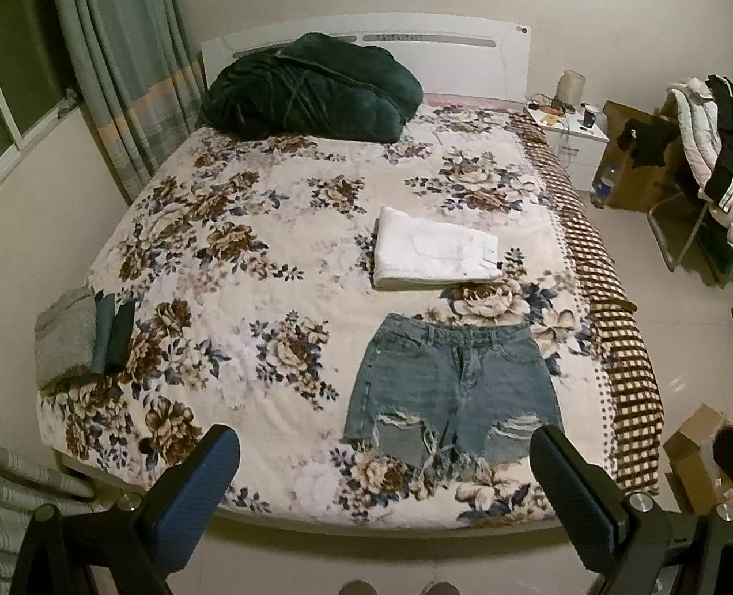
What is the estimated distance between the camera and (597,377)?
701mm

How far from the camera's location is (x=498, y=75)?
163.0 centimetres

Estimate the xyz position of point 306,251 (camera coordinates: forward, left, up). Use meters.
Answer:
(0.993, 0.172, 0.131)

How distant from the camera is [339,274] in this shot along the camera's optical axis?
0.934 meters

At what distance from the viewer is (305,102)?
1317 mm

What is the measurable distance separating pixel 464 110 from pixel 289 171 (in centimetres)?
100.2

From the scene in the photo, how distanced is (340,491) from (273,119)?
1414 mm

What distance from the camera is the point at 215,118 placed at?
1.520 m

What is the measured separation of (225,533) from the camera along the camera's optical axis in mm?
939

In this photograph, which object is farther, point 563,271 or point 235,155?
point 235,155

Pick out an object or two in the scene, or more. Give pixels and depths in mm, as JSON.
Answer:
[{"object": "bed", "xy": [276, 514], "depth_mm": 626}]

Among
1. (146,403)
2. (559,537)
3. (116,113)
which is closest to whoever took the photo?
(146,403)

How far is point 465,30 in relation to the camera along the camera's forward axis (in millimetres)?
1465

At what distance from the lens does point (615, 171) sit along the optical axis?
1.649 metres

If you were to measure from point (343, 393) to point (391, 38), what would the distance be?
183.3 cm

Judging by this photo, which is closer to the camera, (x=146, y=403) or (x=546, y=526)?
(x=546, y=526)

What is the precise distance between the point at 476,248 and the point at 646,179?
168.5 centimetres

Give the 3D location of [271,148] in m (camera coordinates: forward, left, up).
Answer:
(1.368, 0.407, 0.634)
